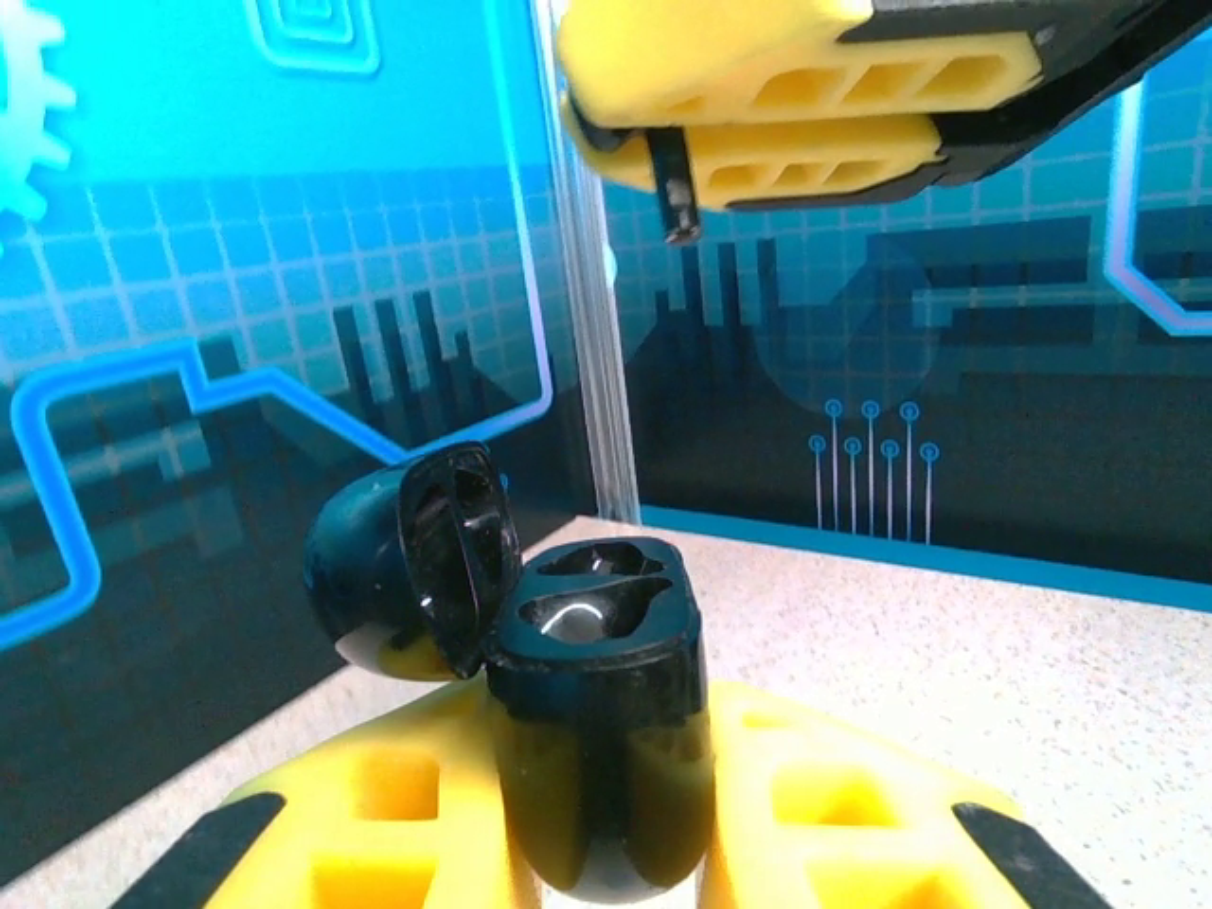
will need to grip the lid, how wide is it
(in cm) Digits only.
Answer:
2.5
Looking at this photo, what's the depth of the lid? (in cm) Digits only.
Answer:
7.3
